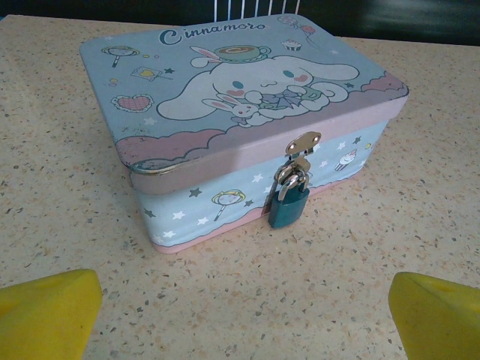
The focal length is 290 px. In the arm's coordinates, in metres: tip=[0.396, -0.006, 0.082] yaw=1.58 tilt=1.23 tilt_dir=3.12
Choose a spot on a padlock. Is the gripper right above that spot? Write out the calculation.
Padlock: pixel (289, 202)
Where the gripper would land: (230, 345)
Error right in the image ≈ 0.032 m
Error up in the image ≈ 0.073 m
Image right, in the arm's axes = (cos(yaw), sin(yaw)) = (cos(1.58), sin(1.58)) = (-0.009, 1.000)
Image up, in the arm's axes = (-sin(yaw), cos(yaw)) = (-1.000, -0.009)
Move = error right × image right + error up × image up = 0.032 × (-0.009, 1.000) + 0.073 × (-1.000, -0.009) = (-0.073, 0.031) m
New position = tip + move = (0.396, -0.006) + (-0.073, 0.031) = (0.323, 0.025) m
Distance to move = √((-0.073)² + 0.031²) = 0.079 m
Lined up (within 0.02 m)? 0.079 ≥ 0.02, so no
